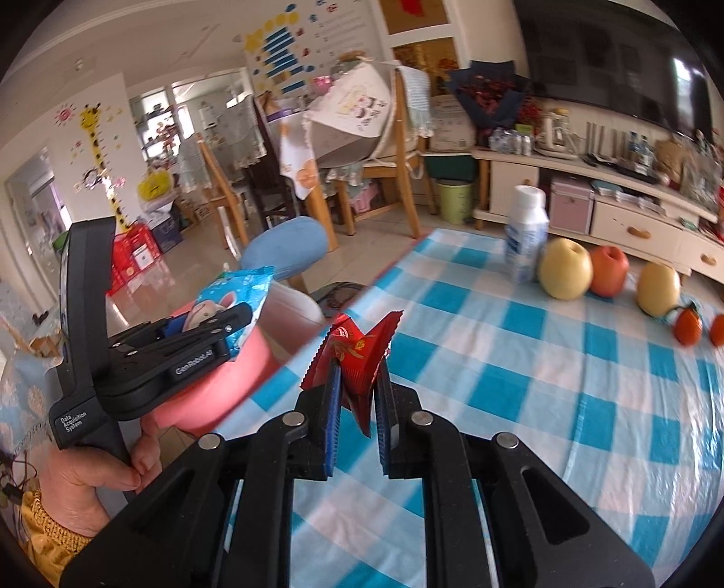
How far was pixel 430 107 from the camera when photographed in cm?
118.4

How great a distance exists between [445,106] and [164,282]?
2.386 meters

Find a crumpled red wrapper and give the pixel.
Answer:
(358, 348)

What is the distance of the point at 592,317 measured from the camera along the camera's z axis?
0.269 m

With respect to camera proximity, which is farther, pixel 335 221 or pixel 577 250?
pixel 335 221

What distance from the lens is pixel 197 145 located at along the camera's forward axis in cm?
127.9

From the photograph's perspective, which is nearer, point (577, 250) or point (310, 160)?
point (577, 250)

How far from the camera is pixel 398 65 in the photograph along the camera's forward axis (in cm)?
89.7

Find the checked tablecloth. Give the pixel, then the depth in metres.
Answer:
(521, 385), 0.235 metres

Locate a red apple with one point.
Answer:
(609, 272)

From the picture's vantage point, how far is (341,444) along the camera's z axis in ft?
0.751

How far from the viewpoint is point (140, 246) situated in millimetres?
2194

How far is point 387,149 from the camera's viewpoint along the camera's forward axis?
1232 mm

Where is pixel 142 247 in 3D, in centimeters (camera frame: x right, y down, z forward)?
(-223.4, -49.4, 220.7)

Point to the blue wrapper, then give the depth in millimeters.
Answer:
[240, 290], 223 millimeters

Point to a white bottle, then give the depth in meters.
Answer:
[525, 235], 0.306 meters

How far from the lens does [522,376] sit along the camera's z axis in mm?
242

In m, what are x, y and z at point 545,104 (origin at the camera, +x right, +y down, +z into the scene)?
(0.991, -1.007, 0.944)

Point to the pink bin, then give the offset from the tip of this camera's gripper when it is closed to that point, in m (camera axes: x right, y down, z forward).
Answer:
[226,389], offset (-0.145, 0.067, 0.139)

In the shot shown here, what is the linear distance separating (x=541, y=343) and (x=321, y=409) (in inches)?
11.46

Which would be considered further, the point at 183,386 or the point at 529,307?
the point at 529,307

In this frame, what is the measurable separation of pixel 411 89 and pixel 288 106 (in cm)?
68.3

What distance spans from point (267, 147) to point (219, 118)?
1.477 ft
